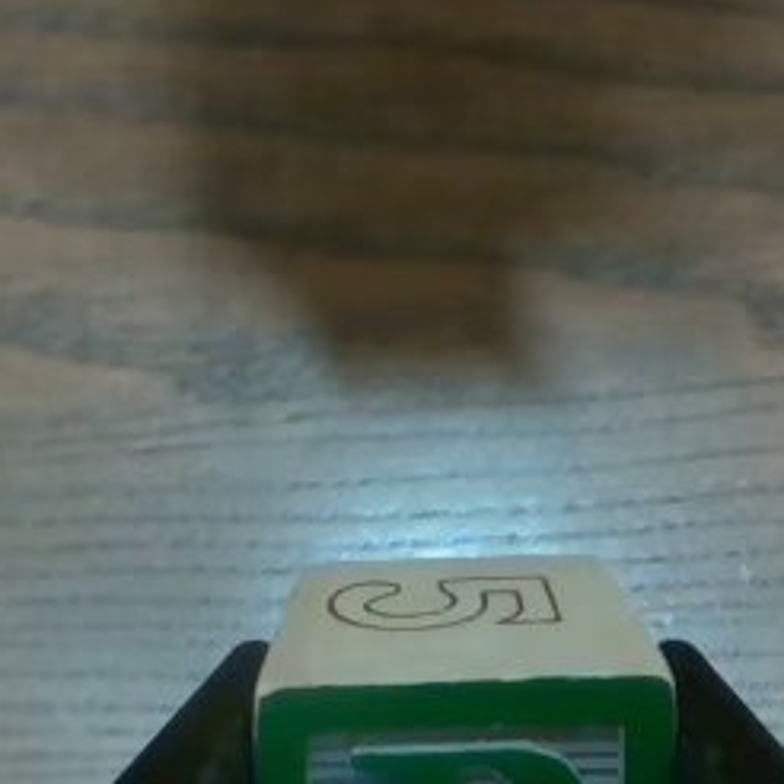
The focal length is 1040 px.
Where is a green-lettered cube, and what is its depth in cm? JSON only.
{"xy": [463, 689], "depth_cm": 7.2}
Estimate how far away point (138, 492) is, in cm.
14.4
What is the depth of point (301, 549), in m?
0.146
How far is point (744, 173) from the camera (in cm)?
13.8
